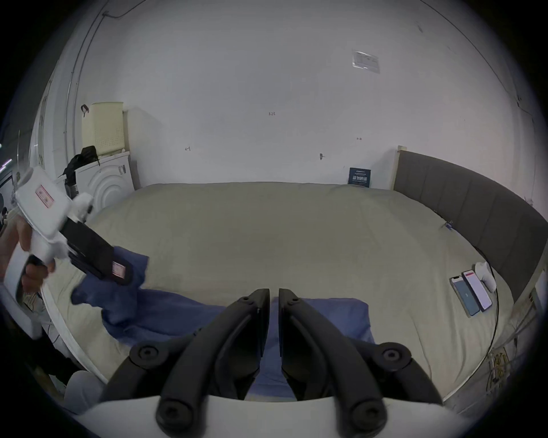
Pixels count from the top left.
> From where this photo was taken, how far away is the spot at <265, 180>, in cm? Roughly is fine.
About 112 centimeters.
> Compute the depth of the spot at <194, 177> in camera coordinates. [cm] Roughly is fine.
About 114 centimeters.
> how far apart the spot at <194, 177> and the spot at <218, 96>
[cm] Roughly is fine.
About 63 centimeters.
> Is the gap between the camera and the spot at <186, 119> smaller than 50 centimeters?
No.
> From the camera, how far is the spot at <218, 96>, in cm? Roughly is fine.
About 86 centimeters.
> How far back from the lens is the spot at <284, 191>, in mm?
About 856 millimeters.
